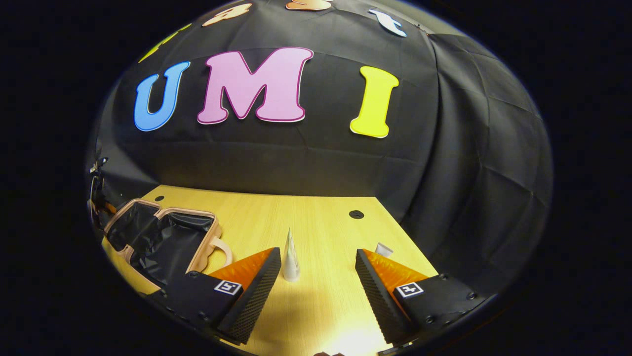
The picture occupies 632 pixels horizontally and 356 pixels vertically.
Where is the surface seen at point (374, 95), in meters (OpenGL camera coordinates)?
(0.199, 0.344, -0.453)

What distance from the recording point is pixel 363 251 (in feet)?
0.44

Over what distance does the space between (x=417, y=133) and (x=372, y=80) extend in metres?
0.32

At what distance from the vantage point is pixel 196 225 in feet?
1.12

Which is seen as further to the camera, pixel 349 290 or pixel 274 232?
pixel 274 232

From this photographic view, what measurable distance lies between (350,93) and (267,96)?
268mm

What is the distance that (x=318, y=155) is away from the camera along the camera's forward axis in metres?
0.55

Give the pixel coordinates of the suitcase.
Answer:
(158, 237)

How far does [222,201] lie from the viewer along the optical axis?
21.29 inches

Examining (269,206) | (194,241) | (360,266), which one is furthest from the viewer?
(269,206)

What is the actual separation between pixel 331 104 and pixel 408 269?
0.51 m

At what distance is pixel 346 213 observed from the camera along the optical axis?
565 millimetres

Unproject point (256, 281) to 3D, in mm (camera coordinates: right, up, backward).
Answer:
(-41, -75, -81)

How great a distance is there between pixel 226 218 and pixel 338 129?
508 millimetres

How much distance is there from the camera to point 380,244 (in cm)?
26.6

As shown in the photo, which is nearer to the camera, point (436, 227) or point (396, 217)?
point (436, 227)

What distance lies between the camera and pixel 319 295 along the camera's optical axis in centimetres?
24.6

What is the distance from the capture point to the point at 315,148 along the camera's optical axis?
0.53 metres
